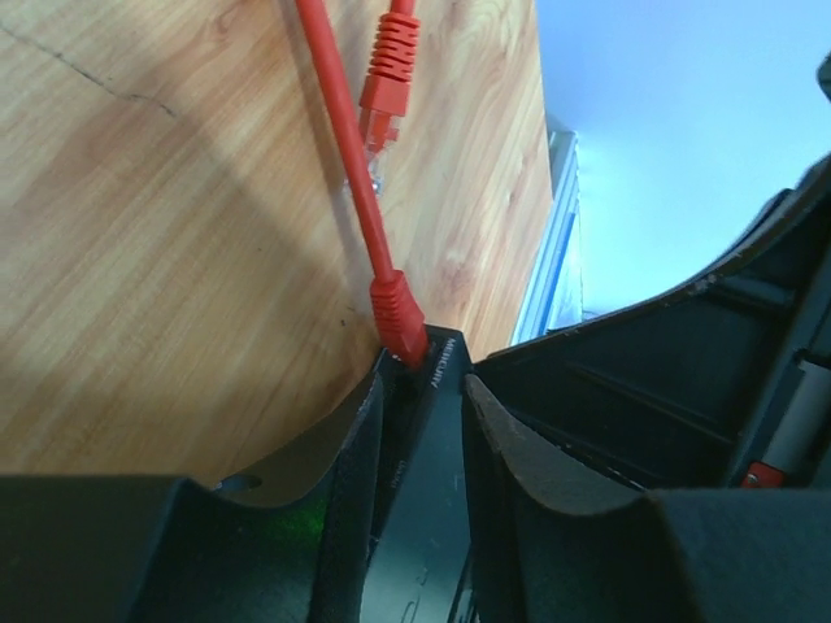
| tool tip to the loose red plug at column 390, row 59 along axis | 4.2 cm |
